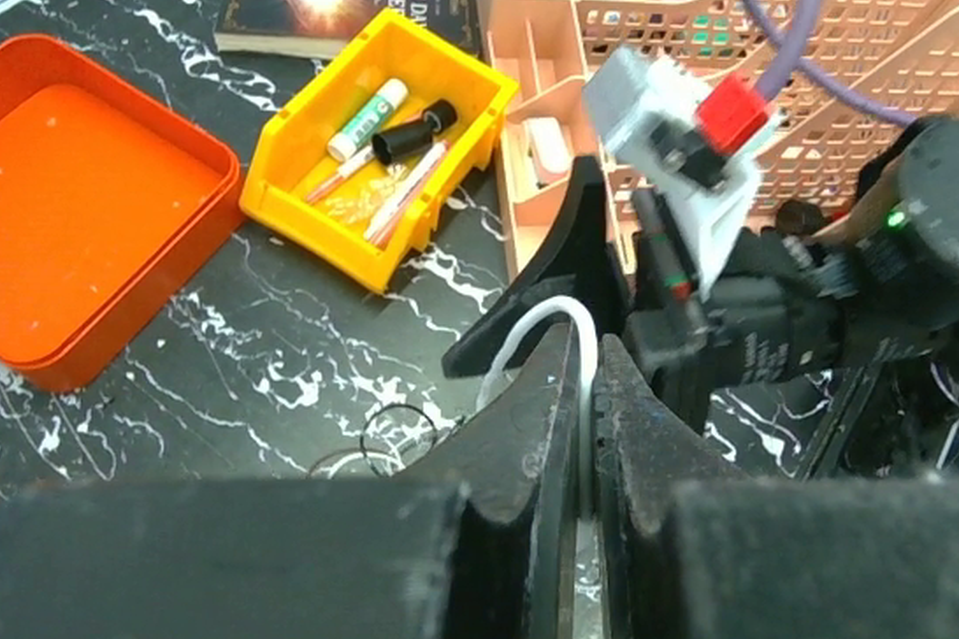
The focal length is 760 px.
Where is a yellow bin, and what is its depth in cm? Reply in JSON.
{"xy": [399, 51], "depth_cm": 59.4}
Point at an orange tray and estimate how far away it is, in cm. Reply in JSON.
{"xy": [53, 192], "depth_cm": 52.9}
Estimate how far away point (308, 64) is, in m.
0.629
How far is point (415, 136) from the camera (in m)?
0.594
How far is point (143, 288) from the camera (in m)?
0.480
